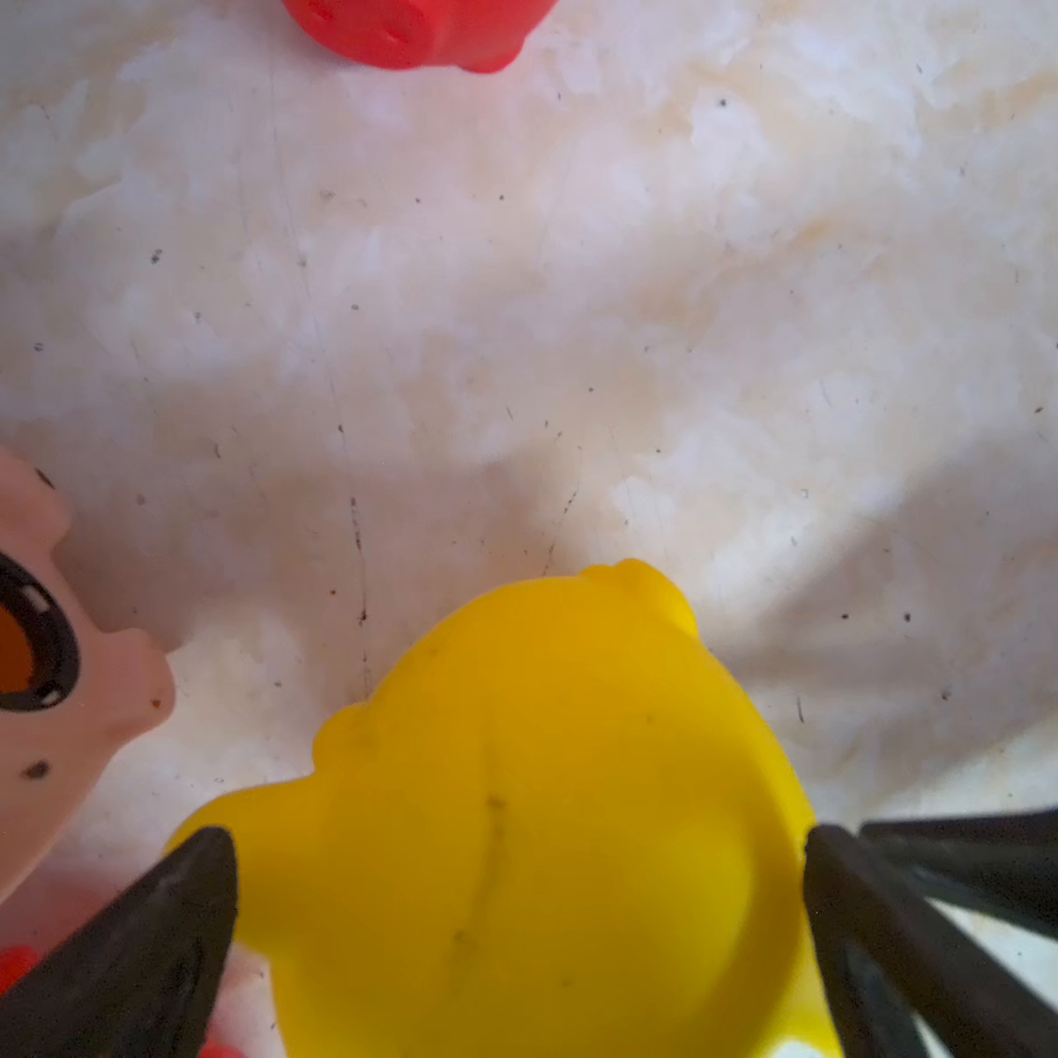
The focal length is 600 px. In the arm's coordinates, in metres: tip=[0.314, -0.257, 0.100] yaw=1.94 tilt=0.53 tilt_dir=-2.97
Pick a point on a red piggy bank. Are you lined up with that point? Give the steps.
Red piggy bank: pixel (397, 34)
Where the gripper would land: (481, 712)
Gap right in the picture ≈ -0.023 m
Gap up in the picture ≈ 0.157 m
Picture right, in the arm's axes = (cos(yaw), sin(yaw)) = (cos(1.94), sin(1.94)) = (-0.361, 0.933)
Picture up, in the arm's axes = (-sin(yaw), cos(yaw)) = (-0.933, -0.361)
Move = gap right · picture right + gap up · picture up = -0.023 · (-0.361, 0.933) + 0.157 · (-0.933, -0.361) = (-0.138, -0.078) m
Target = tip + move = (0.314, -0.257) + (-0.138, -0.078) = (0.176, -0.335) m
Distance to move = √((-0.138)² + (-0.078)²) = 0.159 m
Lined up (within 0.02 m)? 0.159 ≥ 0.02, so no
